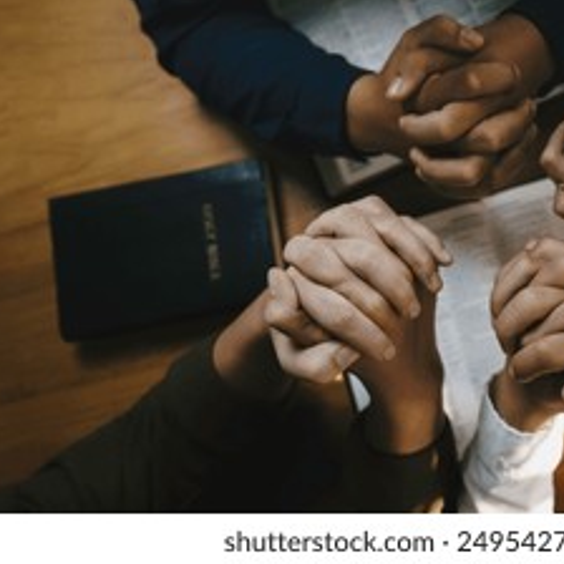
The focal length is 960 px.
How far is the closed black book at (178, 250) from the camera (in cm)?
101.6
